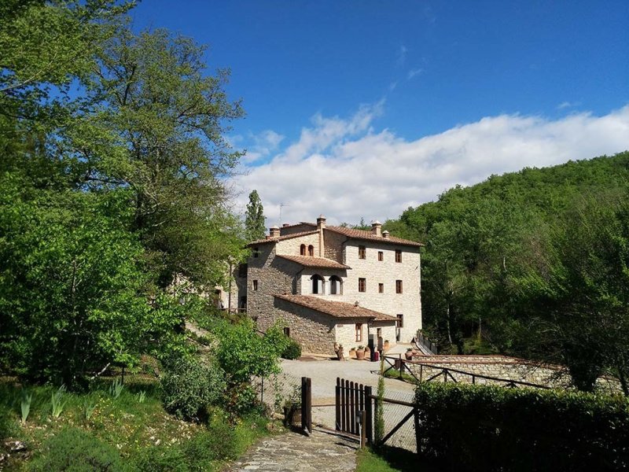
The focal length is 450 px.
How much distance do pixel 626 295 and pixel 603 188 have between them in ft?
90.0

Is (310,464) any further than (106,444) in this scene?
Yes

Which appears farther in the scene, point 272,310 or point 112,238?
point 272,310

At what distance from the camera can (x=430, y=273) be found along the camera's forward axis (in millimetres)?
46312

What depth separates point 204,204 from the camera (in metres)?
20.0

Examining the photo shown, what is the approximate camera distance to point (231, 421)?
991cm

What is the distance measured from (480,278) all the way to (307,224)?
1596cm

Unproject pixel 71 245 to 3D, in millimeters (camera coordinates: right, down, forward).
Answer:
(-4243, 172, 7902)

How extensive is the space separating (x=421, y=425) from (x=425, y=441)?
297mm

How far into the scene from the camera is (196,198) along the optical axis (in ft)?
64.0

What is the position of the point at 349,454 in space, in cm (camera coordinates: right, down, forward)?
(68, 424, 879)

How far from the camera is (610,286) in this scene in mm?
17000

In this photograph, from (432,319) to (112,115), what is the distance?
3831cm

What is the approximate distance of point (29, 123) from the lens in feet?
38.5

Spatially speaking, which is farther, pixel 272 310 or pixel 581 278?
pixel 272 310

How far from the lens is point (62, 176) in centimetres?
1420

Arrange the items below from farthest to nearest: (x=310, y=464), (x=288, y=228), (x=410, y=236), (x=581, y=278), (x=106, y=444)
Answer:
(x=410, y=236) > (x=288, y=228) > (x=581, y=278) > (x=310, y=464) > (x=106, y=444)

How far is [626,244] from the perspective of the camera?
16750mm

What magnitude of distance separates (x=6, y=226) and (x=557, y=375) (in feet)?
67.3

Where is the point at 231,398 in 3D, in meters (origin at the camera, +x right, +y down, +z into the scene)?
(-1.88, 3.68, 10.23)

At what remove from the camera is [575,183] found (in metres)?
54.4

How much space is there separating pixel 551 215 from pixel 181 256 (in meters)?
40.8

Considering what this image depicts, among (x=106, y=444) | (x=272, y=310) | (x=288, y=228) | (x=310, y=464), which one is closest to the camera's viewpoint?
(x=106, y=444)
